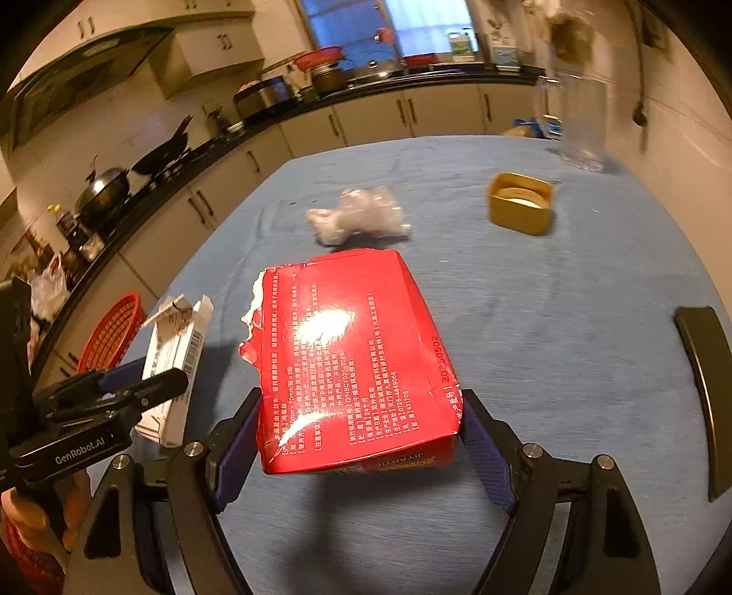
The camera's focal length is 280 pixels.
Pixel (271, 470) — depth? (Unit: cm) 9.1 centimetres.
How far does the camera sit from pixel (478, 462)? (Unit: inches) 3.3 inches.
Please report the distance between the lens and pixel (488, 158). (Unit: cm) 34.0 centimetres.
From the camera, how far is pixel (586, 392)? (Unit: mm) 125 millimetres.
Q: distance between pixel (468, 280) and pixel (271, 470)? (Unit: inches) 7.3 inches.
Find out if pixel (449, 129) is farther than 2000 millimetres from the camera No.
